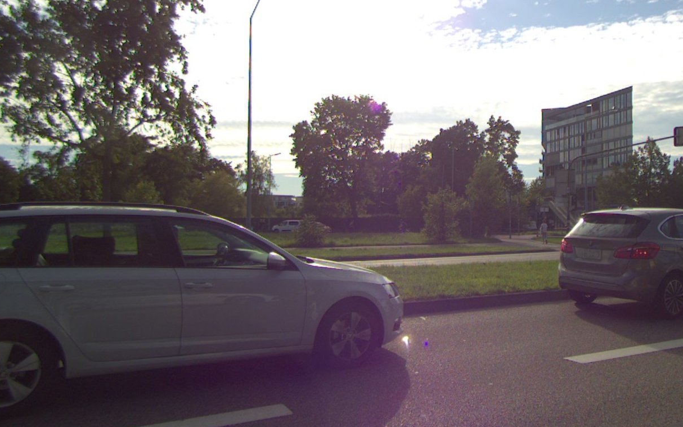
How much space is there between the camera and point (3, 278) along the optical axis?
416 cm

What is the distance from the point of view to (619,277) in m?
7.40

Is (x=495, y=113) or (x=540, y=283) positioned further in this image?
(x=495, y=113)

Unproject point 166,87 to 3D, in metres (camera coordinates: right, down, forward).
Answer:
(-6.25, -4.41, 20.89)

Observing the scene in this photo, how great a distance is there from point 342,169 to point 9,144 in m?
57.8

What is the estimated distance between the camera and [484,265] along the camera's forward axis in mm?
12366

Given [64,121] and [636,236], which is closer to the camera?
[636,236]

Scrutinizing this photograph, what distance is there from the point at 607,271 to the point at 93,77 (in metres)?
21.0

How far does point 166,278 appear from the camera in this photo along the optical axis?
4.58 meters

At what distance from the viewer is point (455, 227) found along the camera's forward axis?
1663 inches

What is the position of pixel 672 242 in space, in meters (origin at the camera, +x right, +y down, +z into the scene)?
(4.81, 0.41, 7.60)

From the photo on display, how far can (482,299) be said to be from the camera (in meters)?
8.70

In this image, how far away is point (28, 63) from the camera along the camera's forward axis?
1892 centimetres

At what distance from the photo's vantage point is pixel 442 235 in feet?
116

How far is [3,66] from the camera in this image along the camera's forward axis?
18.3 m

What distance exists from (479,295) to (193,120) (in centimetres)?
1589

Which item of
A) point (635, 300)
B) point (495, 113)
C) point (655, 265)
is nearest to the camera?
point (655, 265)

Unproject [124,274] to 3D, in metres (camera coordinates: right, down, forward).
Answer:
(-1.65, 0.45, 4.47)

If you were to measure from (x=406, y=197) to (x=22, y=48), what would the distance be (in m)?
58.6

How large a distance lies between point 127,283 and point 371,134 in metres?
75.0

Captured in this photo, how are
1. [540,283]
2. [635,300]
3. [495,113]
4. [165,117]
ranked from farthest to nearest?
1. [495,113]
2. [165,117]
3. [540,283]
4. [635,300]

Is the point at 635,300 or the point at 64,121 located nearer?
the point at 635,300

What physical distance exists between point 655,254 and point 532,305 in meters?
1.91
